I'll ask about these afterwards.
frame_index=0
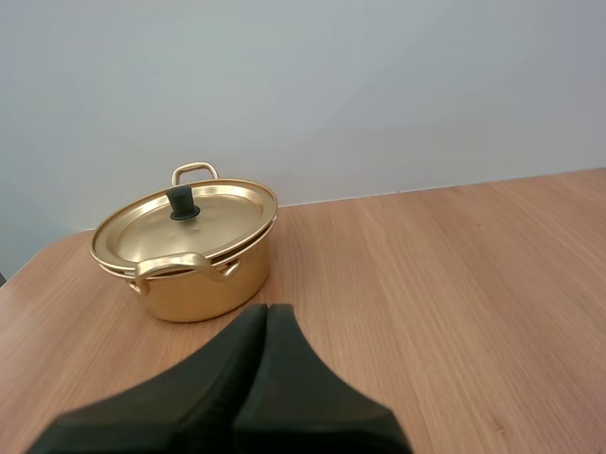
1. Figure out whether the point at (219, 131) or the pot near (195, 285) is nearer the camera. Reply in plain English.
Measured from the camera, the closer of the pot near (195, 285) and the point at (219, 131) is the pot near (195, 285).
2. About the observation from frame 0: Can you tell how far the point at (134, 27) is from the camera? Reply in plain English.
The camera's distance to the point at (134, 27) comes out to 387 mm.
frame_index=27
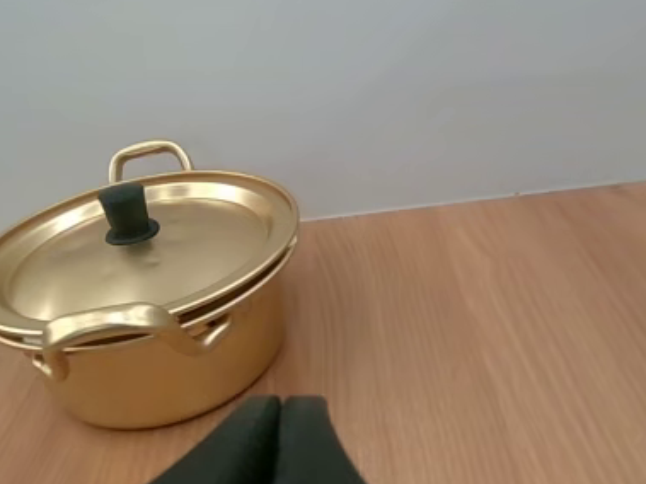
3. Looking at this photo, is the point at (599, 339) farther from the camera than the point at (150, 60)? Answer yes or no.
No.
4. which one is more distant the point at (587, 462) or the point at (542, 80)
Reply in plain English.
In terms of distance to the camera, between the point at (587, 462) and the point at (542, 80) the larger belongs to the point at (542, 80).
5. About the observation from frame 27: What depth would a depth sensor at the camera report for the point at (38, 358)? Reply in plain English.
The point at (38, 358) lies at roughly 296 mm from the camera.
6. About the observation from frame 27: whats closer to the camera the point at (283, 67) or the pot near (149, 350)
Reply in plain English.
Comparing the point at (283, 67) with the pot near (149, 350), the nearer to the camera is the pot near (149, 350).
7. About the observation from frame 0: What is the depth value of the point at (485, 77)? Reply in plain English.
Seen from the camera, the point at (485, 77) lies at a depth of 430 mm.
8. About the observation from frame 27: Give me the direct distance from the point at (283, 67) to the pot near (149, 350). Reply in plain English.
As the crow flies, the point at (283, 67) to the pot near (149, 350) is 234 mm.
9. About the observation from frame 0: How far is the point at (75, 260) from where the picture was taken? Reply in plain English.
The camera is separated from the point at (75, 260) by 446 mm.
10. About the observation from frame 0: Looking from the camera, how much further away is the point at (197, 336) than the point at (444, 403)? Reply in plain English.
Relative to the camera, the point at (197, 336) is deeper than the point at (444, 403) by 78 mm.
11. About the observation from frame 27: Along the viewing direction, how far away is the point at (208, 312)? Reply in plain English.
The distance between the lens and the point at (208, 312) is 292 mm.
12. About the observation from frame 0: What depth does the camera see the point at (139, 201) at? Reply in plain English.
The depth of the point at (139, 201) is 372 mm.
